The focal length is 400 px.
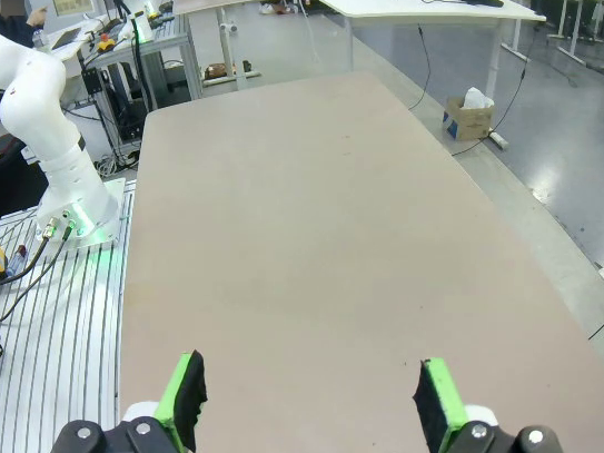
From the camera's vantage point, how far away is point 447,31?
4.013 metres

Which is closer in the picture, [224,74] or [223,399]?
[223,399]

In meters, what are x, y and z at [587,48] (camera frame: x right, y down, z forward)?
(3.756, -2.341, 3.873)

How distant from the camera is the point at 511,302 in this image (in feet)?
1.576

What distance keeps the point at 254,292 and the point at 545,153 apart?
2483 millimetres

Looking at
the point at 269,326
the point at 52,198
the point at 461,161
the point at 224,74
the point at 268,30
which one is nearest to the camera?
the point at 269,326

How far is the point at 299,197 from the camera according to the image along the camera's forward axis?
0.662 m

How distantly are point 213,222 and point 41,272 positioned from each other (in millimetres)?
472

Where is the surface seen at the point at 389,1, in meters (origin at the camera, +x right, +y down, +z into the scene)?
(0.441, -1.104, 1.713)

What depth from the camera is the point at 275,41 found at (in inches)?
155.62

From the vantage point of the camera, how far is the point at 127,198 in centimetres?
92.9

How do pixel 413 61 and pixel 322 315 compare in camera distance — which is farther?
pixel 413 61

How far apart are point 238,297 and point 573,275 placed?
172.3cm

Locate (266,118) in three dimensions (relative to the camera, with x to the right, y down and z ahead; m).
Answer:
(-0.079, -0.243, 0.872)

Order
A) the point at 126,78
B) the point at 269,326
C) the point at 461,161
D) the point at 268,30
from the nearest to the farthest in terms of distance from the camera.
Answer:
the point at 269,326
the point at 461,161
the point at 126,78
the point at 268,30

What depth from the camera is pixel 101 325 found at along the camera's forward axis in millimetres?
654

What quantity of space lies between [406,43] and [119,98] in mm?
2817

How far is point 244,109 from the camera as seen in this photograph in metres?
0.915

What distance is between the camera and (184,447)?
0.312 feet

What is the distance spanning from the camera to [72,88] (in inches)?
85.04

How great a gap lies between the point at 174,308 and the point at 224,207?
0.208 m

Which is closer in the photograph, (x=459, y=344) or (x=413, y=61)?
(x=459, y=344)

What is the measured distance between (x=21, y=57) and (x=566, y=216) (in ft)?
7.756
